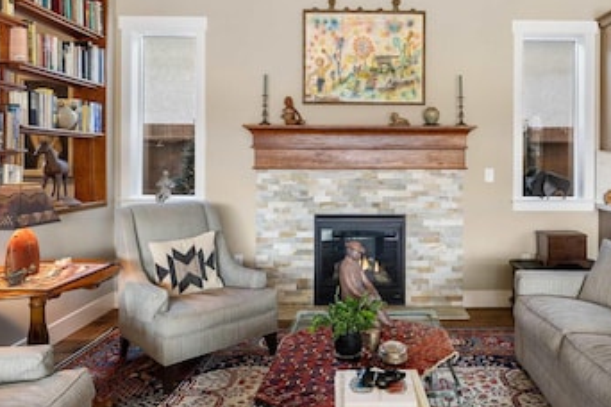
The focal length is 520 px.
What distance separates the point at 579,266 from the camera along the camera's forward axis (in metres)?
3.95

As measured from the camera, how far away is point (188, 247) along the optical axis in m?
3.63

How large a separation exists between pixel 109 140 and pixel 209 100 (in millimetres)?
874

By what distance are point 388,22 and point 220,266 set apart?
239 cm

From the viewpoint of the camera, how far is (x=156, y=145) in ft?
15.5

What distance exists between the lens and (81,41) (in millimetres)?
4277

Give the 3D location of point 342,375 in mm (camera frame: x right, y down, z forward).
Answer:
(151, 644, 2014)

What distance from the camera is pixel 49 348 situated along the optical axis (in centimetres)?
229

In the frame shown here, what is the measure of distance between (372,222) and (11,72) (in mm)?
2718

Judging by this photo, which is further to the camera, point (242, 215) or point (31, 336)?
point (242, 215)

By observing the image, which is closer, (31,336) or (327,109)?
(31,336)

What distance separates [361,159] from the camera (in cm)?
430

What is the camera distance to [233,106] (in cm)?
449

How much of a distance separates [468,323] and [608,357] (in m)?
1.96

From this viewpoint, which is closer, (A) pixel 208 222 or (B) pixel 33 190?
(B) pixel 33 190

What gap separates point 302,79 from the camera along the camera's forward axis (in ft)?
14.4

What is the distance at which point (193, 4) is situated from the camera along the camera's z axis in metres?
4.46

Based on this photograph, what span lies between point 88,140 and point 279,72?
1603mm

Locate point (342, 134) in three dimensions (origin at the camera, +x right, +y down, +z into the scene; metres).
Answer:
(0.32, -0.58, 4.26)

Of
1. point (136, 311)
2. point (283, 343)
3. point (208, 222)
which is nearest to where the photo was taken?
point (283, 343)

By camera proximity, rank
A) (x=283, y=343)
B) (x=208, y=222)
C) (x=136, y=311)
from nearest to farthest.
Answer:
(x=283, y=343) < (x=136, y=311) < (x=208, y=222)

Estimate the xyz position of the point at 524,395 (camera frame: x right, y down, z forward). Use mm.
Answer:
(1214, 1055, 2799)

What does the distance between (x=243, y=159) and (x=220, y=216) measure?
527 millimetres
